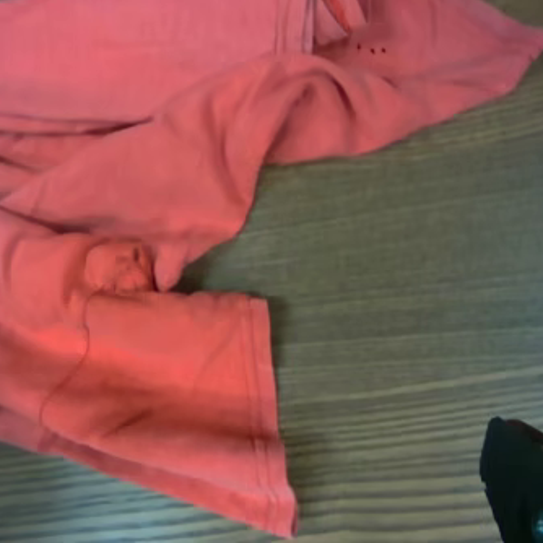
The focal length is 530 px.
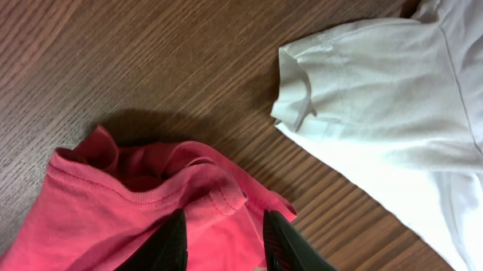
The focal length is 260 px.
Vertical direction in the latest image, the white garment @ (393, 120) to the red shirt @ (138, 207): down.
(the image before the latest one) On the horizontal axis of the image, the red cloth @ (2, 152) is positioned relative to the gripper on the left.
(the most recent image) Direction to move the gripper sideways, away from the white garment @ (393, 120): left.
